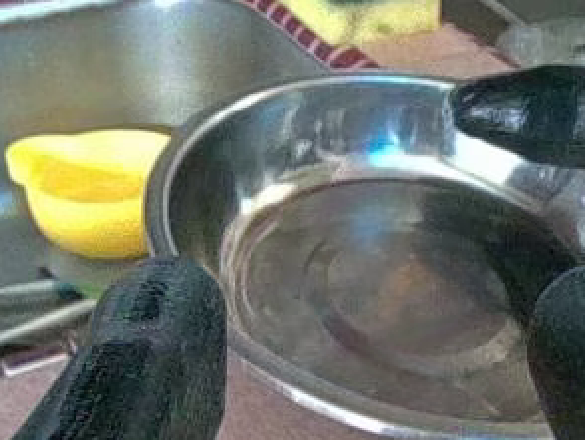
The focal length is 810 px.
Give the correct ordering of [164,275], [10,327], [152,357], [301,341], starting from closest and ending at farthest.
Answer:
[152,357] < [164,275] < [301,341] < [10,327]

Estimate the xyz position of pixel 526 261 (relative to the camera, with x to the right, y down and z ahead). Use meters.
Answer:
(0.075, 0.014, 0.251)

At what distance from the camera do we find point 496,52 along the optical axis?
448 mm

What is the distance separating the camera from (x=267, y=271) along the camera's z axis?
0.813ft

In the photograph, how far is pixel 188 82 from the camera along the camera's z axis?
22.17 inches

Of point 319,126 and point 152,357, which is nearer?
point 152,357

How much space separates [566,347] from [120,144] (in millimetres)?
480

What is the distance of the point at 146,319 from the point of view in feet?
0.287

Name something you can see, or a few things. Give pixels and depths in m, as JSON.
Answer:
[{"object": "bowl", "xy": [454, 269], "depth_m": 0.252}]

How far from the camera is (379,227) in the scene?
26.4cm

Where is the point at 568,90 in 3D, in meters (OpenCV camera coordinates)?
(0.081, -0.038, 0.232)

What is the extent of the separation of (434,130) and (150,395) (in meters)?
0.216

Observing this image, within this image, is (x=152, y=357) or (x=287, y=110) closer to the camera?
(x=152, y=357)

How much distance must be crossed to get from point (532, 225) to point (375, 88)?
7.1 cm

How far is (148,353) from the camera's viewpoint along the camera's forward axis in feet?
0.261

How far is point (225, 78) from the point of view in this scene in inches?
21.60

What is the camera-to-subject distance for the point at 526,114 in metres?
0.239

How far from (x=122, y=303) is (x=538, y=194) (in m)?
0.198
